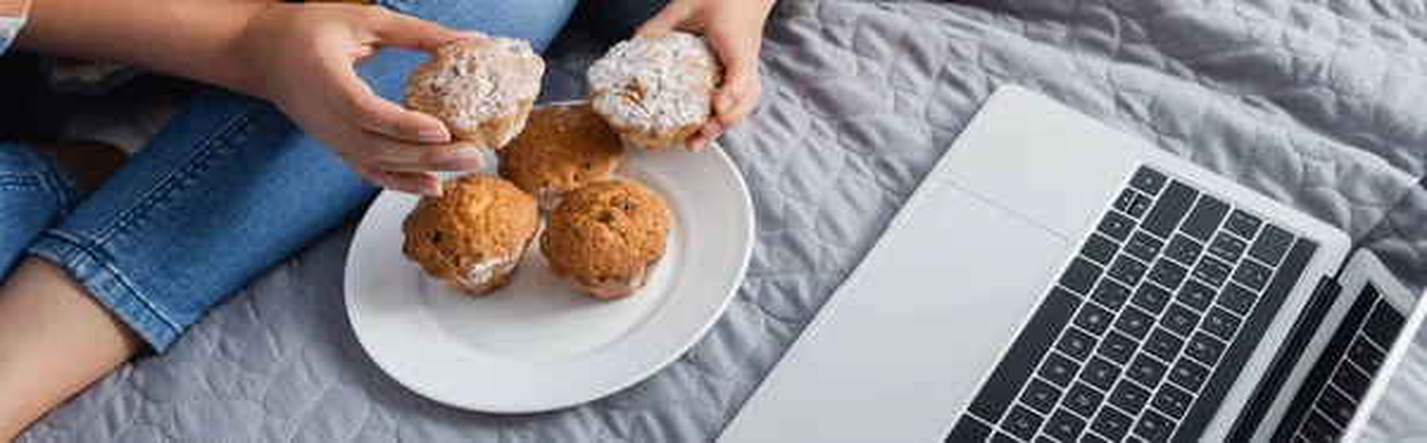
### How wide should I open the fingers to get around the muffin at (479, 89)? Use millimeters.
about 74 millimeters

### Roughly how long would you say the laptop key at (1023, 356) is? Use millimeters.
about 83 millimeters

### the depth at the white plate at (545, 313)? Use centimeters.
about 105.5 centimeters

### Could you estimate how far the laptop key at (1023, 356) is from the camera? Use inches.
about 40.2 inches

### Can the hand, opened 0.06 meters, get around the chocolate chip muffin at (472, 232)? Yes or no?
no

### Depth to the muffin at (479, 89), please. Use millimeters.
about 995 millimeters

